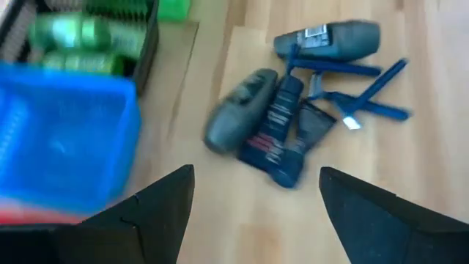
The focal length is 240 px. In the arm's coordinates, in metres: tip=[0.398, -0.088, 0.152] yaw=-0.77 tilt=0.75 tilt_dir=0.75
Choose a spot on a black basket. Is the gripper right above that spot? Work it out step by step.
Black basket: at (15, 48)
Going straight down, the gripper lands at: (240, 208)
Offset right in the picture ~ -0.246 m
Offset up in the picture ~ 0.161 m
Picture right, in the arm's axes = (cos(yaw), sin(yaw)) = (cos(-0.77), sin(-0.77)) = (0.718, -0.696)
Picture up, in the arm's axes = (-sin(yaw), cos(yaw)) = (0.696, 0.718)
Move = offset right * picture right + offset up * picture up = -0.246 * (0.718, -0.696) + 0.161 * (0.696, 0.718) = (-0.065, 0.287) m
Goal = tip + move = (0.398, -0.088) + (-0.065, 0.287) = (0.333, 0.199) m
Length of the move = sqrt((-0.065)**2 + 0.287**2) = 0.294 m
Lined up (within 0.02 m)? 0.294 >= 0.02, so no
